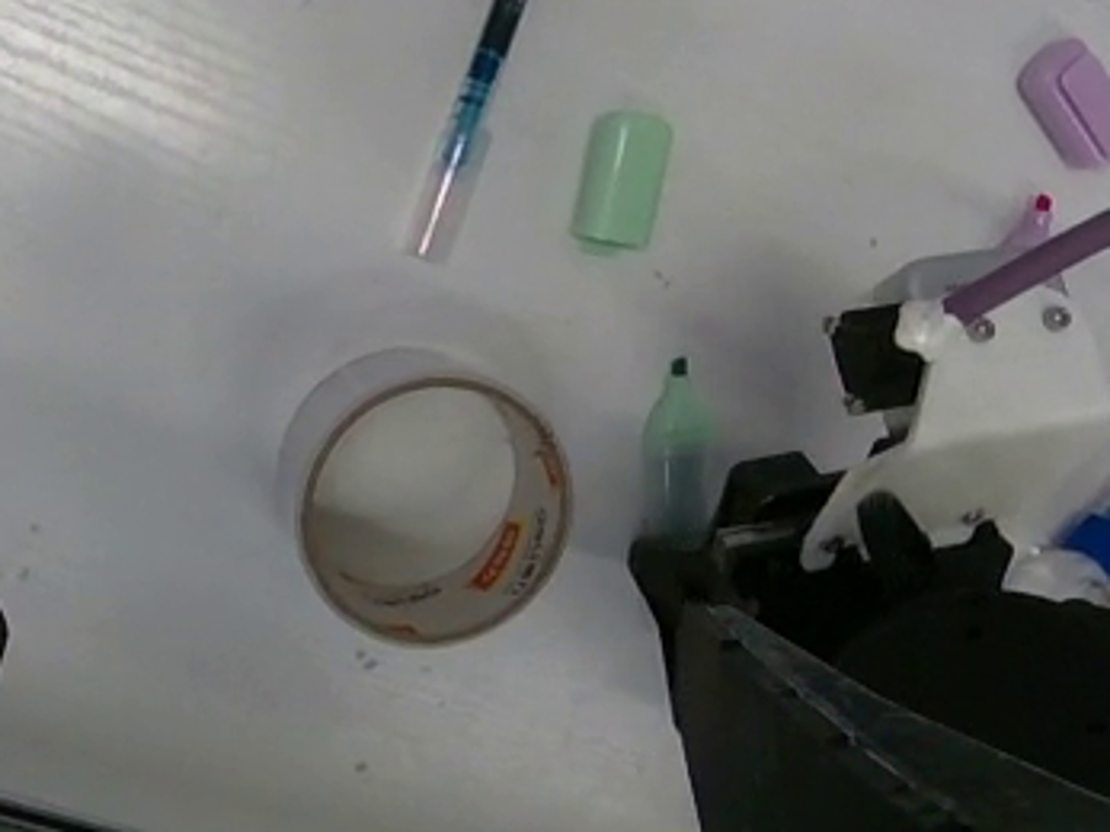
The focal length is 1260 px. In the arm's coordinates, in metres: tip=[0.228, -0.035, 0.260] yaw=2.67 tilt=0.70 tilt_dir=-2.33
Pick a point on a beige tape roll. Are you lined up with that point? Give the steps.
Beige tape roll: at (449, 603)
Going straight down, the gripper lands at: (180, 358)
Gap right in the picture ≈ 0.082 m
Gap up in the picture ≈ -0.079 m
Picture right, in the arm's axes = (cos(yaw), sin(yaw)) = (cos(2.67), sin(2.67)) = (-0.891, 0.454)
Picture up, in the arm's axes = (-sin(yaw), cos(yaw)) = (-0.454, -0.891)
Move = gap right × picture right + gap up × picture up = 0.082 × (-0.891, 0.454) + (-0.079) × (-0.454, -0.891) = (-0.037, 0.108) m
New position = tip + move = (0.228, -0.035) + (-0.037, 0.108) = (0.191, 0.073) m
Distance to move = √((-0.037)² + 0.108²) = 0.114 m
Lined up (within 0.02 m)? 0.114 ≥ 0.02, so no
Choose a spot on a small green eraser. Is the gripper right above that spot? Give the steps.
Small green eraser: at (631, 139)
Going straight down, the gripper lands at: (180, 358)
Gap right in the picture ≈ 0.139 m
Gap up in the picture ≈ 0.067 m
Picture right, in the arm's axes = (cos(yaw), sin(yaw)) = (cos(2.67), sin(2.67)) = (-0.891, 0.454)
Picture up, in the arm's axes = (-sin(yaw), cos(yaw)) = (-0.454, -0.891)
Move = gap right × picture right + gap up × picture up = 0.139 × (-0.891, 0.454) + 0.067 × (-0.454, -0.891) = (-0.154, 0.003) m
New position = tip + move = (0.228, -0.035) + (-0.154, 0.003) = (0.074, -0.032) m
Distance to move = √((-0.154)² + 0.003²) = 0.154 m
Lined up (within 0.02 m)? 0.154 ≥ 0.02, so no
